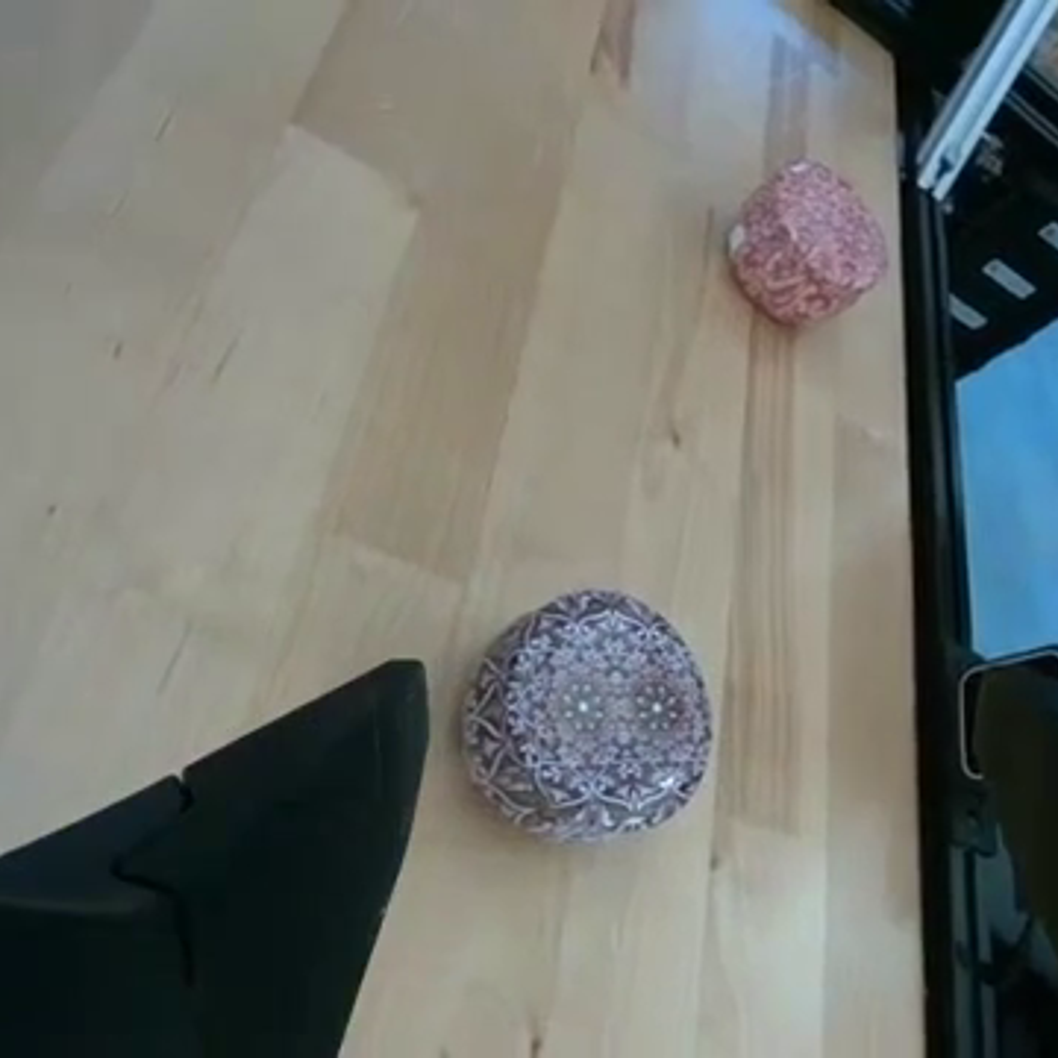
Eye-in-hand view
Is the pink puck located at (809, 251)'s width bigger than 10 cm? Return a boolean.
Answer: false
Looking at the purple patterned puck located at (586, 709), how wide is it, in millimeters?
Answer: 65 mm
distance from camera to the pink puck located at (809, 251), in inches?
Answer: 14.8 in
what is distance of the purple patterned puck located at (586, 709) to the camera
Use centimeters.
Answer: 23.8 cm
